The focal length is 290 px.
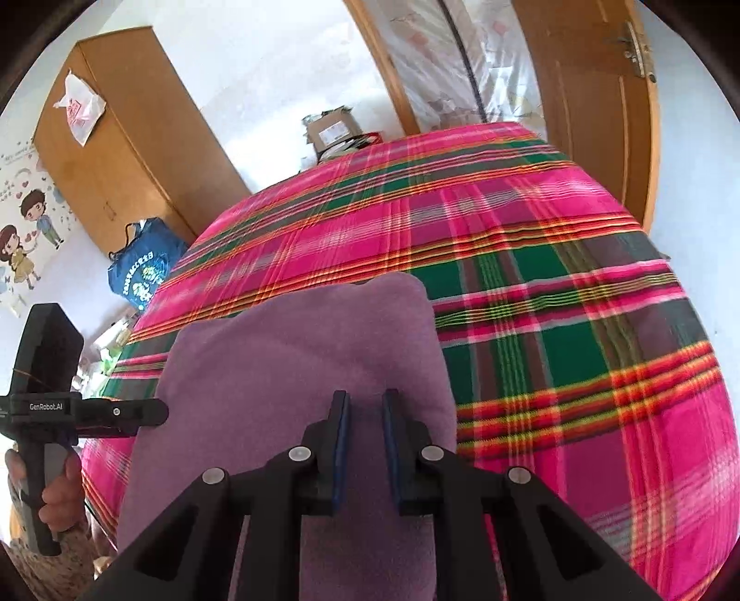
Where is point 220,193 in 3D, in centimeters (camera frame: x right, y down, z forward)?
(-77.8, -69.6, 124.4)

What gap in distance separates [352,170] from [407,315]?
404 millimetres

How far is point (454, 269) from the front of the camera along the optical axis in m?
0.202

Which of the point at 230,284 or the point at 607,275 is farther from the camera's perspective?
the point at 230,284

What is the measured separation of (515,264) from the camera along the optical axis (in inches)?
7.19

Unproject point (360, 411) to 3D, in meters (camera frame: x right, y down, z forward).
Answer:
(-0.003, 0.041, 0.130)

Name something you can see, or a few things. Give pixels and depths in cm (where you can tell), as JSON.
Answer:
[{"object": "plastic bag", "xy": [79, 111]}, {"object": "cloth", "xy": [301, 361], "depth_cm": 16.0}, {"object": "wooden wardrobe", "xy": [125, 157]}, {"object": "blue tote bag", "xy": [144, 264], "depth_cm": 70.0}, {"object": "wooden door", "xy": [597, 93]}, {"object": "cardboard box", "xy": [333, 130], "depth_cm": 106.6}]

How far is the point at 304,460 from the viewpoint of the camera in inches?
3.13

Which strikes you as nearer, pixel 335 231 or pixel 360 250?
pixel 360 250

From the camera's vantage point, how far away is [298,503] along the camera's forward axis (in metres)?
0.068

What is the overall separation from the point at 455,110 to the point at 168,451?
180.2cm

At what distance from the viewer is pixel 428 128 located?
1.315 metres

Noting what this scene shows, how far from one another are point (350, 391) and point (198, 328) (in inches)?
6.10

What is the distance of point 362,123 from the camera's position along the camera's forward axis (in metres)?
1.137

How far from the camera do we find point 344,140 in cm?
110.6

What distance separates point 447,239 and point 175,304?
1.384 ft

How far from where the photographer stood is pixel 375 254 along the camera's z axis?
0.828 ft

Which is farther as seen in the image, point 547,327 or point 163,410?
point 163,410
